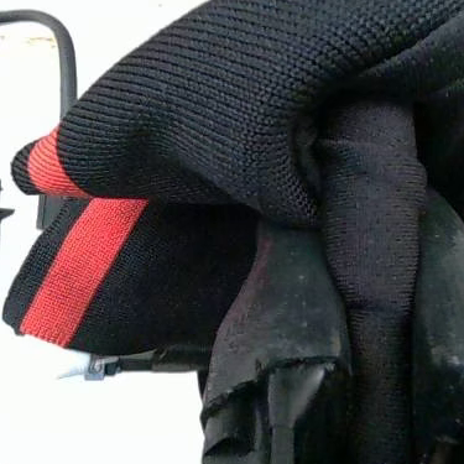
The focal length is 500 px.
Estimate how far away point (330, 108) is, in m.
0.07
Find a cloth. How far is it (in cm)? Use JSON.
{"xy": [305, 102], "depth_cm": 6.3}
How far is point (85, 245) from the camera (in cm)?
11.6
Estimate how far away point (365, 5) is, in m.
0.06
